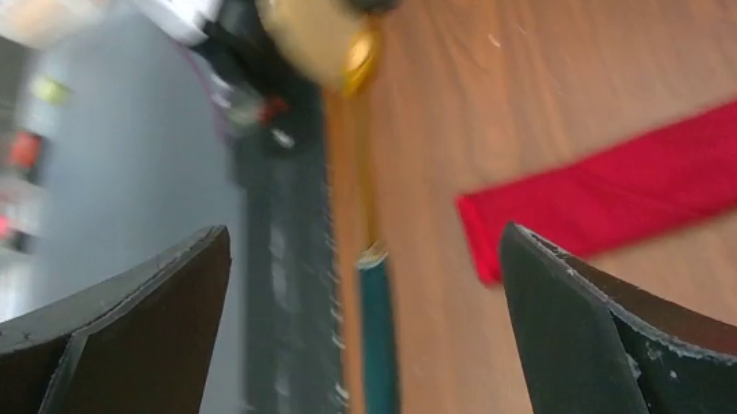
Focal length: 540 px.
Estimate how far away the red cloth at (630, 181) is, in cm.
41.5
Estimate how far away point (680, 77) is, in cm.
42.8
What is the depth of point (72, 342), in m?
0.07
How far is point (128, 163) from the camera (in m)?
0.72
